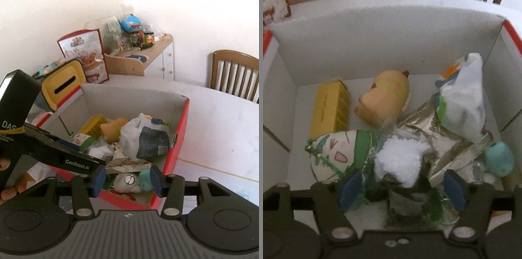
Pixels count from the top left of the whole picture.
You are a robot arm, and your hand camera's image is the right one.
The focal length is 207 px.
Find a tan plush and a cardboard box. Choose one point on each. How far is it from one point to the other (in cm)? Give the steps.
Tan plush: pixel (385, 100), depth ≈ 20.2 cm
Cardboard box: pixel (389, 47), depth ≈ 22.8 cm
Offset in the image plane ≈ 6.6 cm
Depth offset = 22.8 - 20.2 = 2.6 cm
Distance = √(offset in the image plane² + depth offset²) = √(6.6² + 2.6²) = 7.1 cm
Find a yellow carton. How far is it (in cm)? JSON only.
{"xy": [331, 109], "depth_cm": 20.3}
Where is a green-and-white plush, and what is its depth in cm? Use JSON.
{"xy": [337, 155], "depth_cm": 16.6}
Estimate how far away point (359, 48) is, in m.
0.222
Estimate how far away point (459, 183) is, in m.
0.107
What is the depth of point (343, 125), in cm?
21.7
